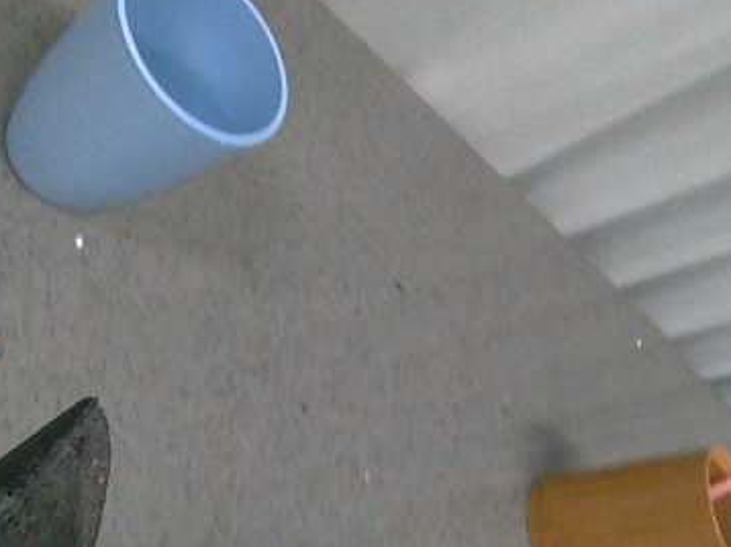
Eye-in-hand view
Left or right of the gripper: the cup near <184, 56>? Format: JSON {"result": "left"}
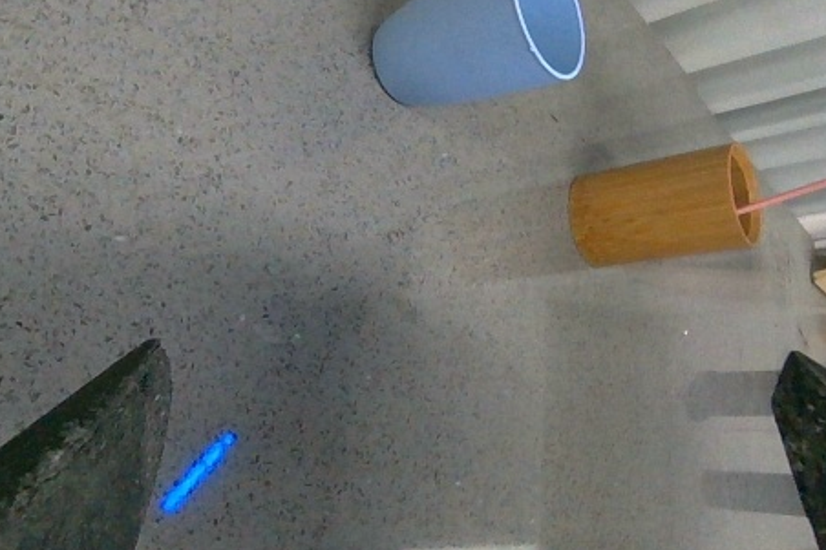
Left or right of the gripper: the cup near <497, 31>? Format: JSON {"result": "right"}
